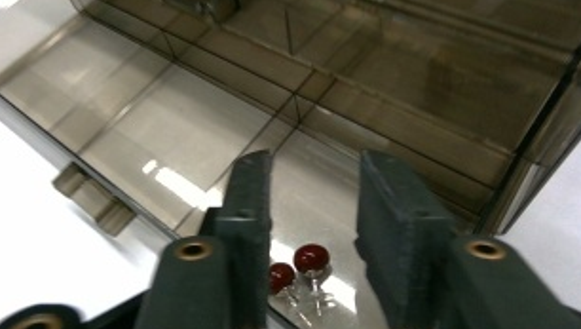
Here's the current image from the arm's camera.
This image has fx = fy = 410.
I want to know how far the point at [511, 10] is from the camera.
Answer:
about 81 millimeters
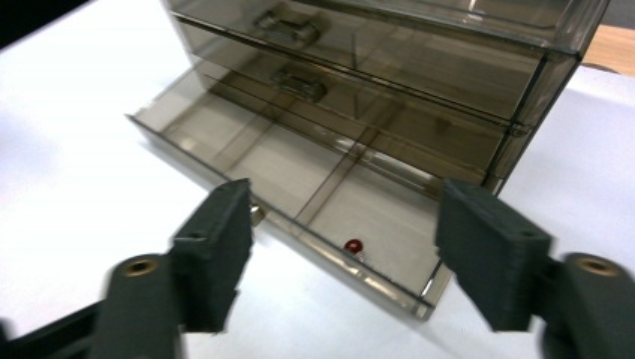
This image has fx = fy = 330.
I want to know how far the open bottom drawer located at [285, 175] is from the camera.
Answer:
about 216 millimeters
